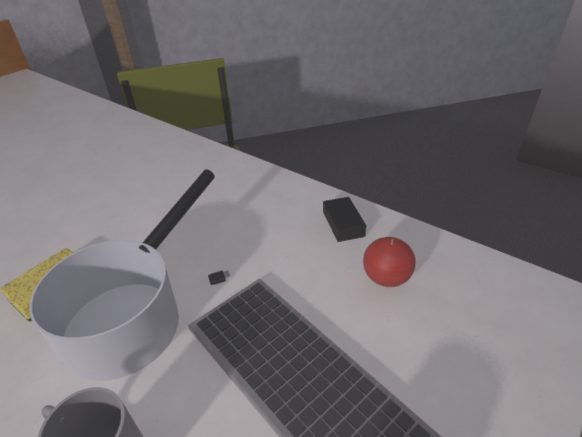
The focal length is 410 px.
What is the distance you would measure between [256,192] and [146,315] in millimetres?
395

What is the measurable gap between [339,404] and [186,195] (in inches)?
14.74

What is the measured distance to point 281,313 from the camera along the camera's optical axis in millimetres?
575

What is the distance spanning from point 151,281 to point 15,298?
19.7 centimetres

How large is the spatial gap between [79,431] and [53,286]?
0.215m

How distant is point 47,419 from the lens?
37.5 centimetres

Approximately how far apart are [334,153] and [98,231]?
2.086 meters

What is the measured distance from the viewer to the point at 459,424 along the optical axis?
46.8 centimetres

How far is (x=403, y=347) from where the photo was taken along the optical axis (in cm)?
54.7

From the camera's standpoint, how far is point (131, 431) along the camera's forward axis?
389 mm

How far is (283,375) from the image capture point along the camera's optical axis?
501mm

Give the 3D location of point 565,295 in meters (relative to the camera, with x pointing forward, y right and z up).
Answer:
(0.607, 0.401, -0.112)

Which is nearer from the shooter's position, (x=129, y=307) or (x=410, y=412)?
(x=410, y=412)

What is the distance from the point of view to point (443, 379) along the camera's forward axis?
20.09 inches

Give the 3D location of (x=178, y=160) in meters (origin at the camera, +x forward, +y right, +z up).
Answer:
(0.946, -0.264, 0.136)

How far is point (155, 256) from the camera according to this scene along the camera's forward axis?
0.574m

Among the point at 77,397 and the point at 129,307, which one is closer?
the point at 77,397

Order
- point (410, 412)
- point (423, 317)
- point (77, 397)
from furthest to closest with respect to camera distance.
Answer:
point (423, 317), point (410, 412), point (77, 397)

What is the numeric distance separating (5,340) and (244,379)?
359mm

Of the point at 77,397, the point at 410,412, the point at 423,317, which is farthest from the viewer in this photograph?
the point at 423,317

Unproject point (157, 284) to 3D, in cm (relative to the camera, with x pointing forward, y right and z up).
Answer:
(62.6, -20.7, -10.2)

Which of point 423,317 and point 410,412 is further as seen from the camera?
point 423,317

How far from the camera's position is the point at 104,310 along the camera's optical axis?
60.4 centimetres
